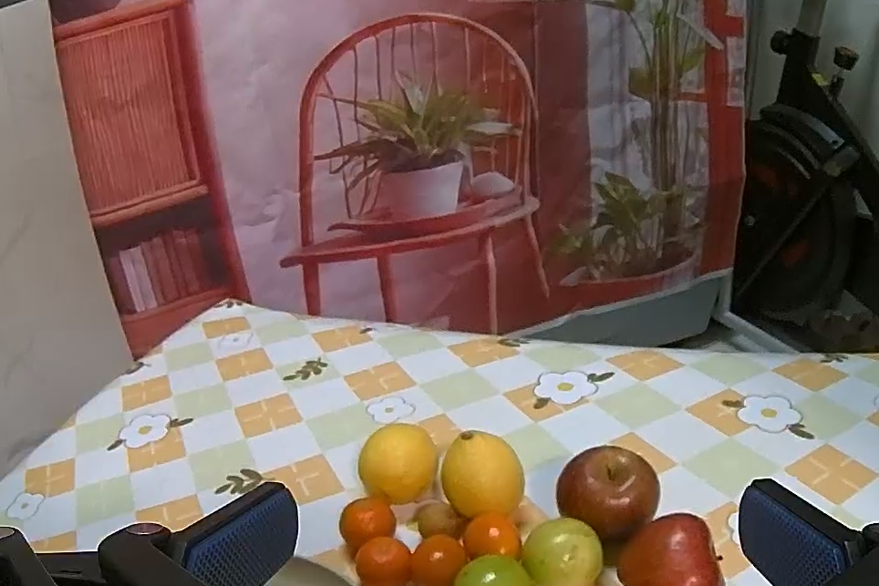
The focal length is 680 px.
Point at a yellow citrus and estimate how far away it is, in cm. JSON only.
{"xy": [480, 464], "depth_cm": 42.7}
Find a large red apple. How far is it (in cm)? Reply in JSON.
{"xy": [673, 580], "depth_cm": 33.8}
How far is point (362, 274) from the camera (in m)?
1.075
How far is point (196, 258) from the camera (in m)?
0.924
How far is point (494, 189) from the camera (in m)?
1.132
